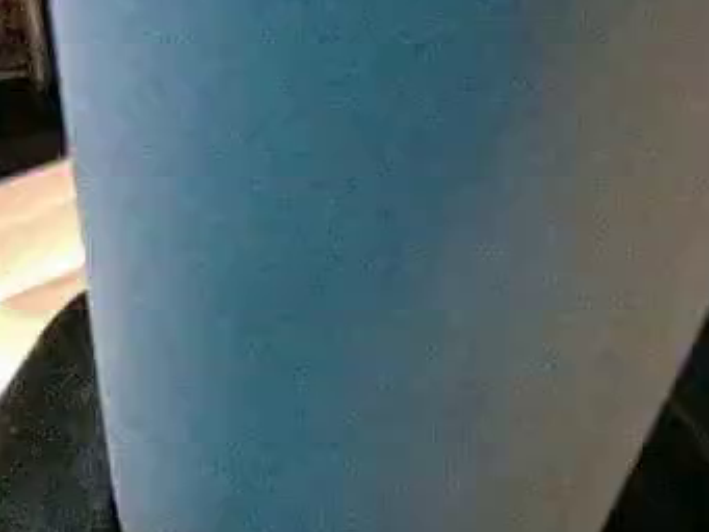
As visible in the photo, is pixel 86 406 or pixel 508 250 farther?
pixel 86 406

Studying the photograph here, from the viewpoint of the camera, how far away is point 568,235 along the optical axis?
0.160ft

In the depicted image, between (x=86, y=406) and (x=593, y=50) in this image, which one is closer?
(x=593, y=50)

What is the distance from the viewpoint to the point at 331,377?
5.2 cm

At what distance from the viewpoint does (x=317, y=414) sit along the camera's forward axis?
0.05m

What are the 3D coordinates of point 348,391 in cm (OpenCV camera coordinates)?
(-0.1, 0.8, 5.3)

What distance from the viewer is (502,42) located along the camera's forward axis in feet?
0.13

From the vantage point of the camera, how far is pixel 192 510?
0.06 m

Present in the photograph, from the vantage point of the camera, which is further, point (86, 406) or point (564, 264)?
point (86, 406)

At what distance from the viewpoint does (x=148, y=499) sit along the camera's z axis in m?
0.06

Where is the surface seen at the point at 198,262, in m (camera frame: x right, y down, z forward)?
(-0.010, 0.000, 0.050)

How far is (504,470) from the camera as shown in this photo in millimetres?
59

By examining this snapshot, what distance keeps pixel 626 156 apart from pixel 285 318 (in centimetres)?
2.1

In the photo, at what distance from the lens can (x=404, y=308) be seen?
0.05m

